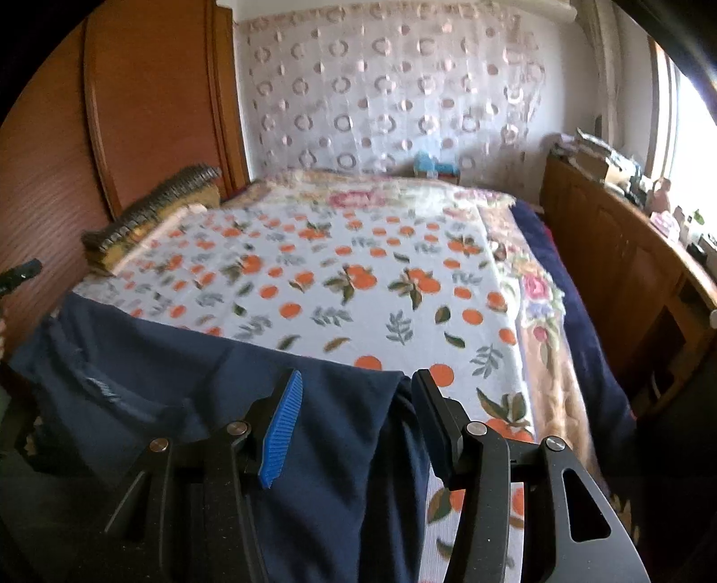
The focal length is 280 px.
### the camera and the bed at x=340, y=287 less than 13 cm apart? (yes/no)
no

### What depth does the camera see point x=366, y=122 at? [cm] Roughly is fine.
roughly 169 cm

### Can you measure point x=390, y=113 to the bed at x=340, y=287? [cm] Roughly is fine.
roughly 193 cm

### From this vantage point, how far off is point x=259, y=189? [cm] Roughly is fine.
roughly 121 cm

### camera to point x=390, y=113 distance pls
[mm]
roughly 1620 mm

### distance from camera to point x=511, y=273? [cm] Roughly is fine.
roughly 66 cm

